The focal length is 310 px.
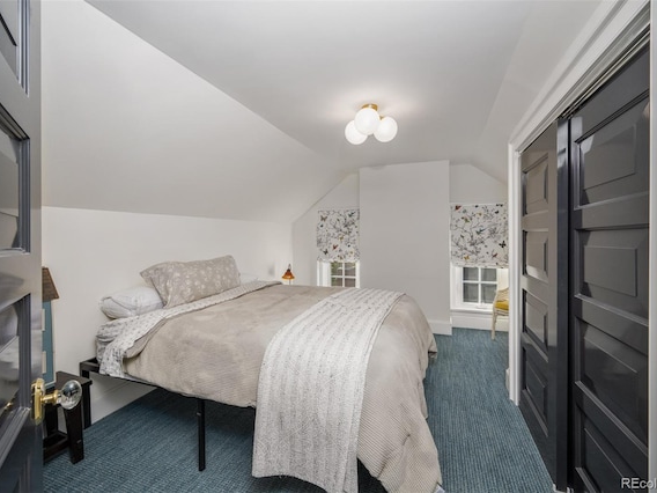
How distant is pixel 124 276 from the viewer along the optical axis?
8.14 feet

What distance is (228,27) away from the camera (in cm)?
147

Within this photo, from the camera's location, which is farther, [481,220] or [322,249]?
[322,249]

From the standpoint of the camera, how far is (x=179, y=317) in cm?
206

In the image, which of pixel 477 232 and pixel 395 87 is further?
pixel 477 232

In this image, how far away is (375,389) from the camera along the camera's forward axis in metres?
1.39

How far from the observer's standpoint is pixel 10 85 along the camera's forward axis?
554 mm

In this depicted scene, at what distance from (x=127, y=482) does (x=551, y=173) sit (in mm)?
2831

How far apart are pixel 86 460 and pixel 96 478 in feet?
0.69

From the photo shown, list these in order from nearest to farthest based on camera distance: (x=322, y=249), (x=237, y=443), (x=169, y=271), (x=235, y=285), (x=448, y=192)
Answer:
(x=237, y=443) < (x=169, y=271) < (x=235, y=285) < (x=448, y=192) < (x=322, y=249)

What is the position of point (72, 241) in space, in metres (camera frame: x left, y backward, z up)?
(1.80, -2.13, 0.04)

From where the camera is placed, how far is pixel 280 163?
343 centimetres

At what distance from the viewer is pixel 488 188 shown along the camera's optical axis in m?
4.13

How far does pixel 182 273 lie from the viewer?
8.36ft

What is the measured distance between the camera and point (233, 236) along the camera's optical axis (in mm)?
3815

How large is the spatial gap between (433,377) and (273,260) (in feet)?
9.03

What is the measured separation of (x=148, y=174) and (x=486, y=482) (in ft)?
9.73

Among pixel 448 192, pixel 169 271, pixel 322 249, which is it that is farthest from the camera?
pixel 322 249

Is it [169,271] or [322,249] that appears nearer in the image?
[169,271]

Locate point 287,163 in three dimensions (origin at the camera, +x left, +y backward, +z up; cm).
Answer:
(47, -352, 95)

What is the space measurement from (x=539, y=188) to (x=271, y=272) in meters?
3.54

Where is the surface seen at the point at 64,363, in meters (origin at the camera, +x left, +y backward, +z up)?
(1.80, -2.07, -0.80)

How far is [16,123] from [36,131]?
0.45ft
